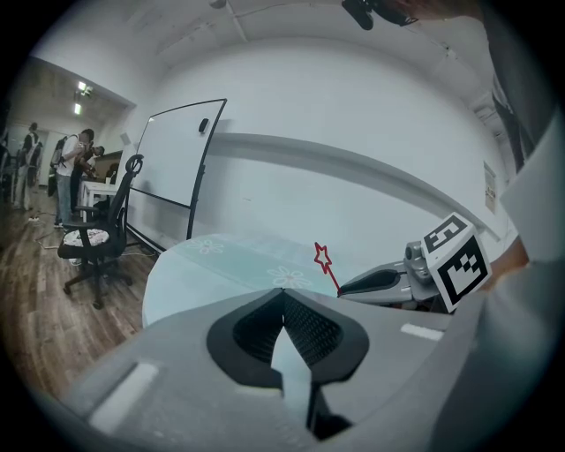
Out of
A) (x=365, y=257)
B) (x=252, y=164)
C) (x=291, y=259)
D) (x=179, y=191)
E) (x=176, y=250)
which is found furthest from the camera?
(x=252, y=164)

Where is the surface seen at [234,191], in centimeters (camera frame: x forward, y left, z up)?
(113.7, 42.9, 28.3)

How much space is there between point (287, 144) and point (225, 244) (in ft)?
2.891

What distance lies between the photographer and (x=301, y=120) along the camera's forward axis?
861 millimetres

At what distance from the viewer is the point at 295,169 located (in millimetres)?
1044

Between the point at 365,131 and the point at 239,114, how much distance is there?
1.036m

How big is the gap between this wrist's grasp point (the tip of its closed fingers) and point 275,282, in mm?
327

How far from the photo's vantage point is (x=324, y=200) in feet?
3.346

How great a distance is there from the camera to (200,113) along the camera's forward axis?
32.97 inches

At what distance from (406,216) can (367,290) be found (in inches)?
48.44

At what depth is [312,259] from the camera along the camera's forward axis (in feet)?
2.404

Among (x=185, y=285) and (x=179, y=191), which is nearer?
(x=185, y=285)

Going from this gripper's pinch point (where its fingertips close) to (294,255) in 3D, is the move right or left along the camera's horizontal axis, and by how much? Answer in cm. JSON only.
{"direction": "right", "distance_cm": 5.7}

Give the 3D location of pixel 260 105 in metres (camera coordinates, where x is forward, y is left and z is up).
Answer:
(0.908, 0.183, 0.993)

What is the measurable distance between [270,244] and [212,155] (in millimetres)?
1080

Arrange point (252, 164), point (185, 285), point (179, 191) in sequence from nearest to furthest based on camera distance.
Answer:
point (185, 285)
point (179, 191)
point (252, 164)

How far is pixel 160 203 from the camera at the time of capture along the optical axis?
132.8cm

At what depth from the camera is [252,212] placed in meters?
1.117

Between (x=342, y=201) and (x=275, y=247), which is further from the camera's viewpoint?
(x=342, y=201)

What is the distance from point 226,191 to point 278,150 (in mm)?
586

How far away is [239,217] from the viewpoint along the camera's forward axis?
1.139 meters

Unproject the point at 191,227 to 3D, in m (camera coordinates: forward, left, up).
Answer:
(0.896, 0.690, -0.035)

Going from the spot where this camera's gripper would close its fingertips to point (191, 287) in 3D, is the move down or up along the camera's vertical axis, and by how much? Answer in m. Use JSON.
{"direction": "down", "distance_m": 0.106}

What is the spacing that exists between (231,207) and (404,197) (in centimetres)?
152.7

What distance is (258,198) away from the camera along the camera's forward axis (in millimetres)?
1104

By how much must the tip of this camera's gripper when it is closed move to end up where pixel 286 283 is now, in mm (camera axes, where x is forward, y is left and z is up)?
(304, -5, -147)

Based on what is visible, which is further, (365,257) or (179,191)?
(365,257)
